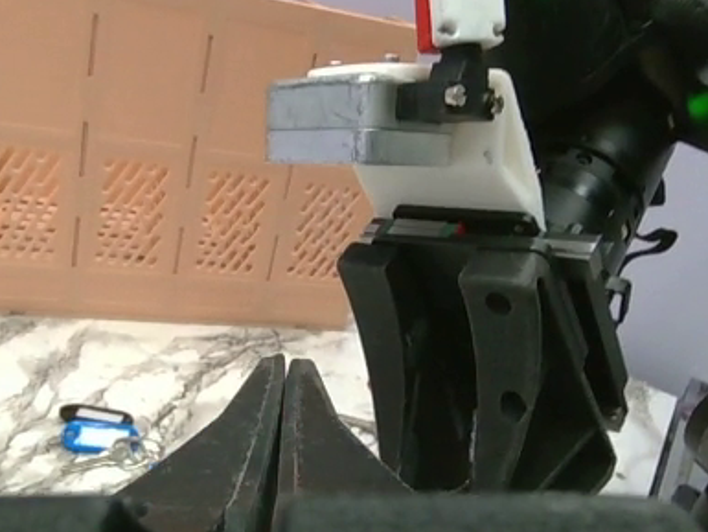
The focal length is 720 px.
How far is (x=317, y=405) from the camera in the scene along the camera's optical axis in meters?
0.115

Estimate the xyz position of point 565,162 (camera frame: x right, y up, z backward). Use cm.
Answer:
(7.4, 3.6, -25.6)

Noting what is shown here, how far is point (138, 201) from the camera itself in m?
0.555

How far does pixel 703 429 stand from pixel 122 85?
17.48 inches

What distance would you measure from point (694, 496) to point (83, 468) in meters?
0.441

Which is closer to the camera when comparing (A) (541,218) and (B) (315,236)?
(A) (541,218)

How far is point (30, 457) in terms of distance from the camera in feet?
1.396

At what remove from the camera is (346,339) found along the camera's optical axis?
0.658 metres

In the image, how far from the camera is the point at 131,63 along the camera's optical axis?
1.665 ft

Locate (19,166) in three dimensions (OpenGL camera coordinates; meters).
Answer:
(-0.244, 0.072, -0.515)

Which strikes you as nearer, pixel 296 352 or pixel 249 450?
pixel 249 450

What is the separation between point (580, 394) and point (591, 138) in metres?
0.093

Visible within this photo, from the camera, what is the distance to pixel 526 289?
0.193 metres

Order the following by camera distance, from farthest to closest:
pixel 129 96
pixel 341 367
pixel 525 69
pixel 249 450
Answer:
pixel 341 367 > pixel 129 96 > pixel 525 69 > pixel 249 450

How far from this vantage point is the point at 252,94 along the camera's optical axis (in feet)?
1.790

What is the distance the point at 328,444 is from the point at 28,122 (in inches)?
19.00

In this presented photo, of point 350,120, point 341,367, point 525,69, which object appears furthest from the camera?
point 341,367

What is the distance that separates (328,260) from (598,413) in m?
0.416

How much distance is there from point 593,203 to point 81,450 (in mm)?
343

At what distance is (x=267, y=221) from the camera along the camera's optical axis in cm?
59.8

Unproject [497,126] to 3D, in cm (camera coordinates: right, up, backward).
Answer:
(3.9, 3.8, -20.0)

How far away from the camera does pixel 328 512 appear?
33 millimetres
